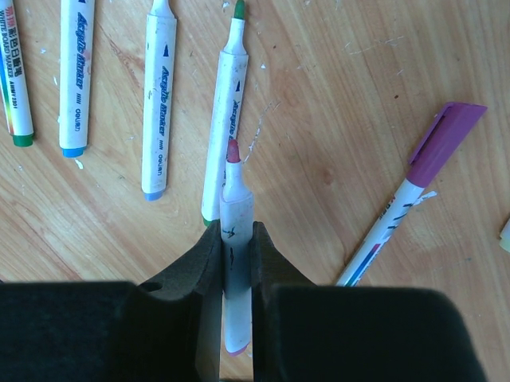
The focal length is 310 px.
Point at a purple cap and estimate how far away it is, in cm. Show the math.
Position in the image: (457, 117)
Edges: (428, 129), (454, 149)
Size in pixels = sqrt((454 - 428)^2 + (149 - 129)^2) = 33 px
Physical size ≈ 1.4 cm
Distance from the camera = focal length * physical size / size in pixels = 310 * 1.4 / 33 = 13.2 cm
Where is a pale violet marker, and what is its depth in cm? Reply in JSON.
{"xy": [162, 23], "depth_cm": 12.8}
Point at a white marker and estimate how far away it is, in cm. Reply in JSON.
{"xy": [76, 12], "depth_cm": 13.1}
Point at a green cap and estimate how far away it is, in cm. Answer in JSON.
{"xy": [21, 141], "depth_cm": 16.6}
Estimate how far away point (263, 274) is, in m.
0.084
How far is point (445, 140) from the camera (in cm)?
13.5
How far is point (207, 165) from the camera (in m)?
0.160
